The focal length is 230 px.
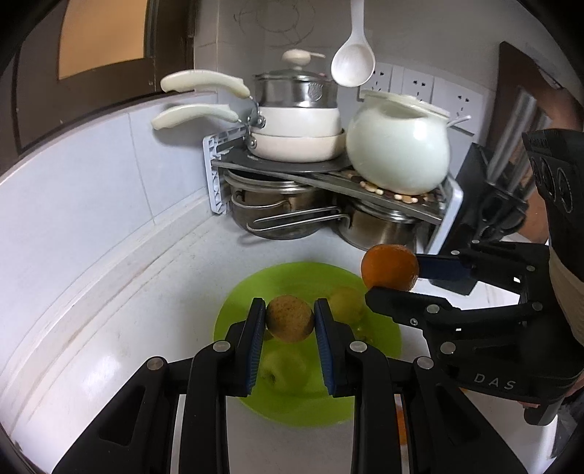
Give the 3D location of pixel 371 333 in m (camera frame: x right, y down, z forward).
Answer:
(0.099, 0.105, 0.247)

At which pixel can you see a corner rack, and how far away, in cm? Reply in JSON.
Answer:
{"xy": [329, 175], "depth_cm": 30.9}

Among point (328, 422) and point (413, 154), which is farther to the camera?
point (413, 154)

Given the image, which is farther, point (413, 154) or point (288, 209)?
point (288, 209)

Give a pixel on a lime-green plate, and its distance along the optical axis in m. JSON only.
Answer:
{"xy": [307, 405], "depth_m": 0.180}

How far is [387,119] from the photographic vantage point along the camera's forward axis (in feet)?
0.699

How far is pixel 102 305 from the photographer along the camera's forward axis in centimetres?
24.8

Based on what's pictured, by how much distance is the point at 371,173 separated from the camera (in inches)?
10.39

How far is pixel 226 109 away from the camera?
0.273 meters

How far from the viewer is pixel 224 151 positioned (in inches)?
14.31

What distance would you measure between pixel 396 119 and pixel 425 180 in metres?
0.085

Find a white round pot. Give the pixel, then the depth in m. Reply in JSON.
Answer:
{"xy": [398, 150], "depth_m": 0.221}

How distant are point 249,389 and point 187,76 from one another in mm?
325

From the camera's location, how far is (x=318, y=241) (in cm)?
39.6

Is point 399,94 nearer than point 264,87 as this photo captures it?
No

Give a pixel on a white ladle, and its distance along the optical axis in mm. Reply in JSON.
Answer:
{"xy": [353, 62], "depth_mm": 248}

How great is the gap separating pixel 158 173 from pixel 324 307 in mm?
334

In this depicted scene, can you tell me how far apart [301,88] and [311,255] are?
26.3 centimetres

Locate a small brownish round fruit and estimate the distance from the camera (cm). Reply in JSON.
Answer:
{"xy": [289, 318], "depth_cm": 10.8}

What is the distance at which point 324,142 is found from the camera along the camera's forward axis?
30.3 centimetres

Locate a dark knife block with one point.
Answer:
(485, 190)

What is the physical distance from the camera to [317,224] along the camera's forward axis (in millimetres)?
398

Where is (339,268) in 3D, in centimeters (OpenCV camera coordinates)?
(7.1, 3.1, 31.5)
